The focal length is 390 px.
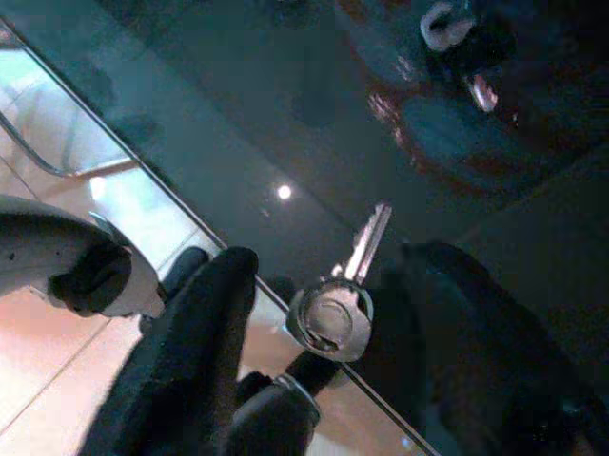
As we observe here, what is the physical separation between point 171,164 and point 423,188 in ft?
0.339

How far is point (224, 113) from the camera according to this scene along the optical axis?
160 millimetres

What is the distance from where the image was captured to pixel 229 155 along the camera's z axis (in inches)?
6.16

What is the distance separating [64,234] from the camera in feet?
1.140

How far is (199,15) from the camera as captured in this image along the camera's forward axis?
0.571 ft

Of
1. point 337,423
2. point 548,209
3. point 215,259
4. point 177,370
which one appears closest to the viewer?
point 177,370

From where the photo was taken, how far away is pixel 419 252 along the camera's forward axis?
93 millimetres

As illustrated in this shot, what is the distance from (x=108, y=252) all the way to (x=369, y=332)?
0.361 m

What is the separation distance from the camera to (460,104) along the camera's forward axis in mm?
142

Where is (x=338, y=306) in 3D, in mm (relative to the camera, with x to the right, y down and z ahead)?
(11, 26, 119)

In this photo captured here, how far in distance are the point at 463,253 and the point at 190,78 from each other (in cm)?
13.5

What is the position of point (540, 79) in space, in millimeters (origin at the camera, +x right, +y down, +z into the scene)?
(87, -52, 138)

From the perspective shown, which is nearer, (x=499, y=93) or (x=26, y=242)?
(x=499, y=93)

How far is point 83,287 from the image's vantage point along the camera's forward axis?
14.70 inches

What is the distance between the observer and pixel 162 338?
6.8cm

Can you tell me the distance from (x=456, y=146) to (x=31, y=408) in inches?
37.00

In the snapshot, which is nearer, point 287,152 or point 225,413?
point 225,413

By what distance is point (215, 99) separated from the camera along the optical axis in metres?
0.162

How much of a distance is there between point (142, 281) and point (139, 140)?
344mm

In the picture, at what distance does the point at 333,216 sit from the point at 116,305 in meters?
0.371

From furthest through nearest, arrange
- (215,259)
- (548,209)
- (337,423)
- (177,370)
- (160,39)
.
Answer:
(337,423), (160,39), (548,209), (215,259), (177,370)

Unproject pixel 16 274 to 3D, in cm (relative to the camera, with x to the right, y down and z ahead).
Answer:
(-22.8, 4.1, 30.2)

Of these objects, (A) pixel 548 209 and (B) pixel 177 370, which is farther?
(A) pixel 548 209
